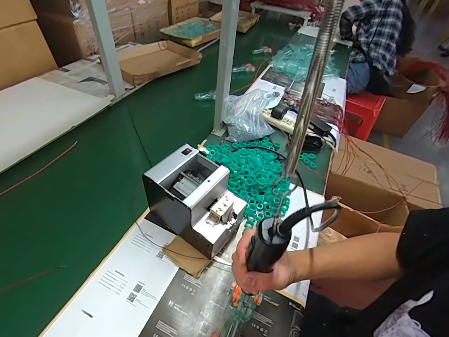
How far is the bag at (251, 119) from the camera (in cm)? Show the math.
Edges: (225, 98), (275, 97)
True size ≈ 17.0 cm
Size in pixels = √((275 − 225)² + (98 − 97)²) = 50 px
Focal length ≈ 230 px
Depth = focal length × true size ÷ size in pixels = 230 × 17.0 ÷ 50 = 78.2 cm
